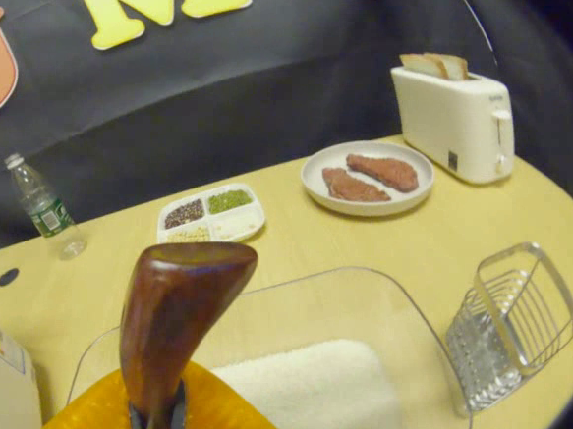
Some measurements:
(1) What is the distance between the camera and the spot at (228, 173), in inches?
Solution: 26
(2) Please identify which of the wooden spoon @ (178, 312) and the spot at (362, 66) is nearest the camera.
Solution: wooden spoon @ (178, 312)
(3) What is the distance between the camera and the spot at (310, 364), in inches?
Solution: 9
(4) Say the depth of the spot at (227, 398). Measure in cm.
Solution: 10
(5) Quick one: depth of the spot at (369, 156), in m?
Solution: 0.54
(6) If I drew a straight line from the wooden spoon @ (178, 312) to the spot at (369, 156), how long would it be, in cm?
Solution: 52
